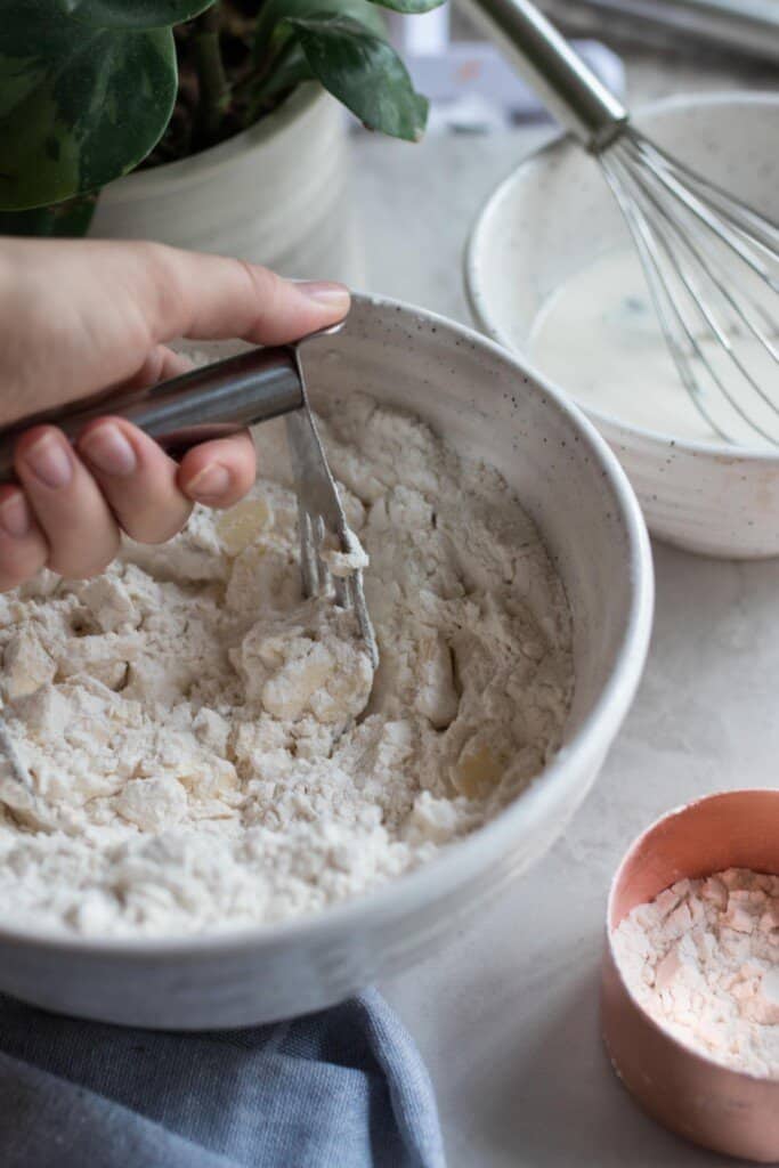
Q: Which sits in front relative to the camera, the white plant pot or the point at (173, 1003)? Reply in plain English.
A: Measured from the camera, the closer of the white plant pot and the point at (173, 1003) is the point at (173, 1003).
Q: Order the point at (408, 240) and the green leaf near (362, 74) by distance to the camera: which is closest? Reply in plain English.
A: Between the point at (408, 240) and the green leaf near (362, 74), the one that comes first in depth is the green leaf near (362, 74).
Q: how far is the white plant pot near (253, 196) from the green leaf near (362, 74) in real life
Reply in plain English.
A: The green leaf near (362, 74) and the white plant pot near (253, 196) are 8.7 cm apart.
